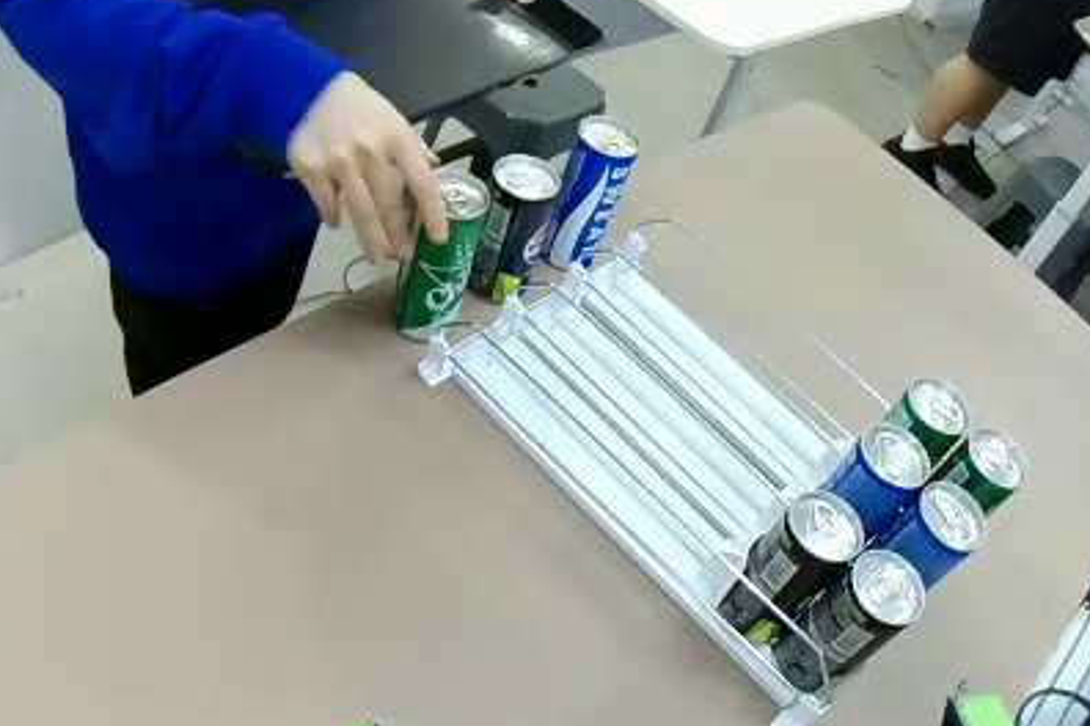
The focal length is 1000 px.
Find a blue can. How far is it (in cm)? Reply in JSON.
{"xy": [884, 468], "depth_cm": 62.2}
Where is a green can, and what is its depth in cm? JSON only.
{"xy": [433, 279], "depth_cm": 70.7}
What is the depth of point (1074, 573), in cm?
82.9
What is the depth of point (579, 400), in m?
0.761
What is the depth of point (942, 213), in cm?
111.0
